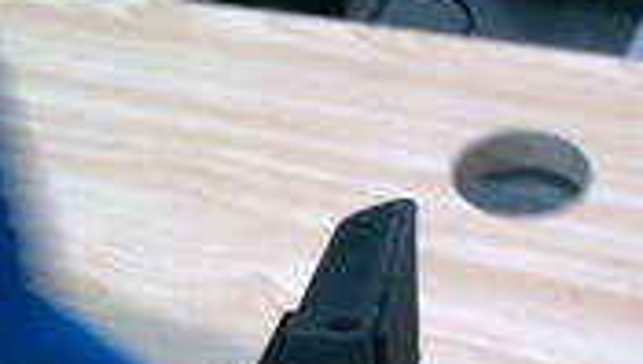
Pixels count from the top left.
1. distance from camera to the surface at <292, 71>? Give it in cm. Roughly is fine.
Approx. 36 cm
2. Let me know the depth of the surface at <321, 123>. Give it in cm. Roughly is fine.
Approx. 32 cm
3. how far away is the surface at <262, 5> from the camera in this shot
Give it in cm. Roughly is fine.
Approx. 166 cm
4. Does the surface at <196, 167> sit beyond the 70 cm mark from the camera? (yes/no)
No
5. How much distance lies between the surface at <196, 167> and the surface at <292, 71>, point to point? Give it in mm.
Approx. 69 mm
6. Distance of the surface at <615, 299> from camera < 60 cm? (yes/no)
Yes
